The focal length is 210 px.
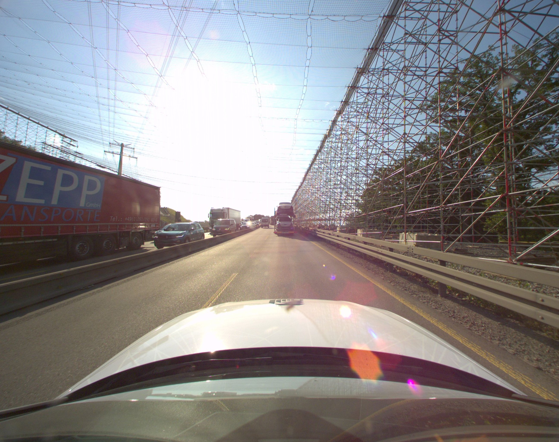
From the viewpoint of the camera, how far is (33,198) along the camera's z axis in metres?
7.06

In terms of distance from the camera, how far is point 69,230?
8.20 meters

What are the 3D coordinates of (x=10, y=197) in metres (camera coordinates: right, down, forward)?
(-8.41, -0.69, 6.44)

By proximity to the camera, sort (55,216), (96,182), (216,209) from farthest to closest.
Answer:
(216,209) → (96,182) → (55,216)

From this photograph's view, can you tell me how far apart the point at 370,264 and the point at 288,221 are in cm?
1590

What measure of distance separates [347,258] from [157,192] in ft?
42.1

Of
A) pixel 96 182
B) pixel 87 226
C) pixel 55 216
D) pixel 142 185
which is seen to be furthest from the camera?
pixel 142 185

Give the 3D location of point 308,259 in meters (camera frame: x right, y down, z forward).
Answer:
(1.03, 1.57, 8.44)

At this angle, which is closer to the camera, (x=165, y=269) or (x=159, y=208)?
(x=165, y=269)

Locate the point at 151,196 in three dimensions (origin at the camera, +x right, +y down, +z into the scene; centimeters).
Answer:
(-858, -149, 1355)

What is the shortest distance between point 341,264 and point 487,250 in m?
11.6

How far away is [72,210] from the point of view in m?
8.34

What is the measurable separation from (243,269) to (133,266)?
3.49 m

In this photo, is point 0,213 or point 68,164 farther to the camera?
point 68,164

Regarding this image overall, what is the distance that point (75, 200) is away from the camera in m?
8.48

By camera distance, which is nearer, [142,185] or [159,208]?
[142,185]

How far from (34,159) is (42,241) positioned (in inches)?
110

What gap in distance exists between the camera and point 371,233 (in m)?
19.1

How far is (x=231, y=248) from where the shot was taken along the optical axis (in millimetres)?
12131

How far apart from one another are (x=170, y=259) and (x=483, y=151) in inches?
482

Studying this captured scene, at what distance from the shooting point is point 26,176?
6854 millimetres

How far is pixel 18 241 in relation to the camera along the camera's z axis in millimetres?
7075

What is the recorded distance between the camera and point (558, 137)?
230 inches
